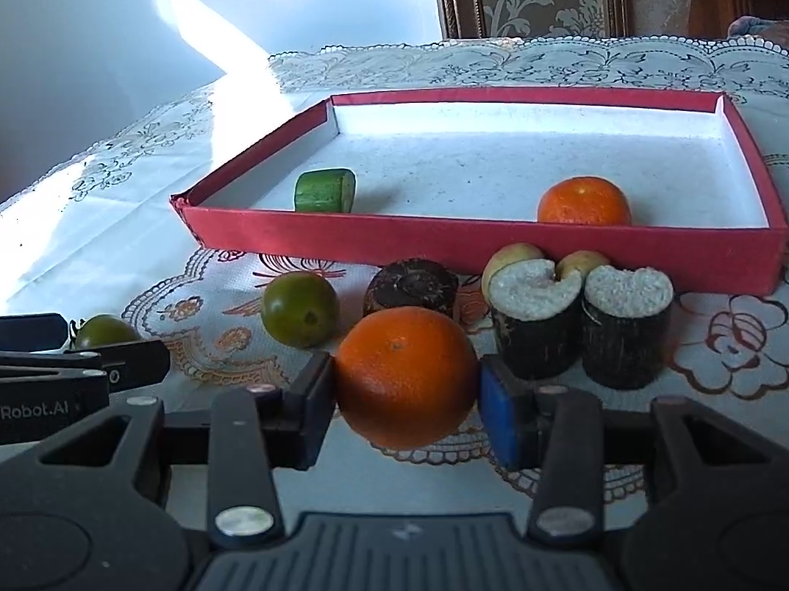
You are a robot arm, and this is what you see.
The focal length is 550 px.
Does the round fruit @ [301, 304] lie closer to the camera than the orange @ [407, 364], or farther from it?
=> farther
In this gripper camera view, is the round fruit @ [301, 304] too wide to fit between fingers that open to 6.9 centimetres?
=> No
Going by the photo, to move the dark cylindrical chunk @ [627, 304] to where the orange @ [407, 364] is, would you go right or left?
=> left
Which way must the round fruit @ [301, 304] move to reach the dark cylindrical chunk, left or right?
=> right
